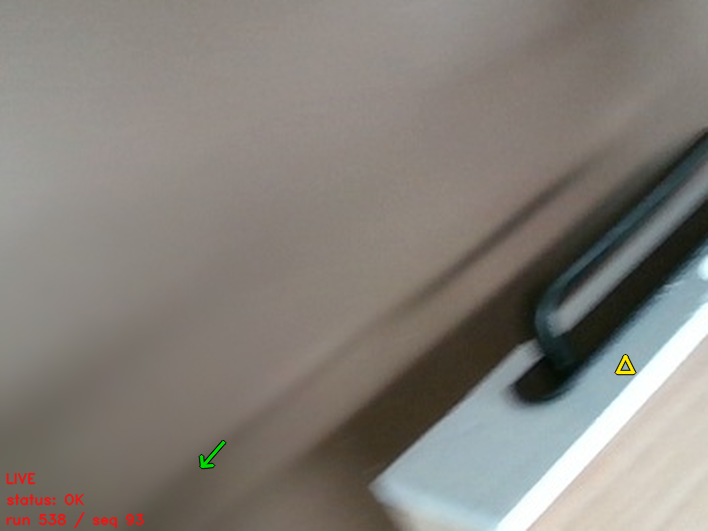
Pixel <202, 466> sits 38.9 centimeters from the camera.
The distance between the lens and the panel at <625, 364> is 29.9 centimeters.
